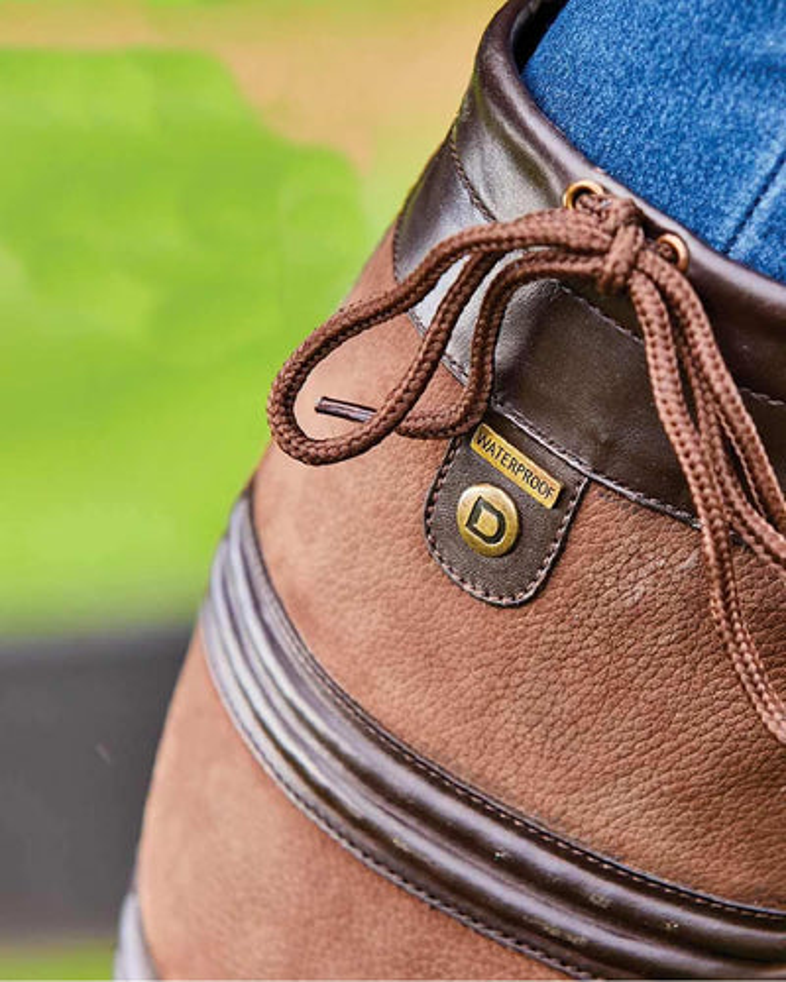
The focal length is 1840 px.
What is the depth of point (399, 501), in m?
0.420
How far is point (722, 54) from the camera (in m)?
0.371
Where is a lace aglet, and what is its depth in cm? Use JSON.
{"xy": [344, 409], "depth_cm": 41.4}
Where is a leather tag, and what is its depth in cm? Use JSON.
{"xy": [484, 493], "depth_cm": 40.0}
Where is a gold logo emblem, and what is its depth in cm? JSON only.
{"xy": [515, 466], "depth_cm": 39.5}
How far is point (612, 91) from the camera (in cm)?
38.6
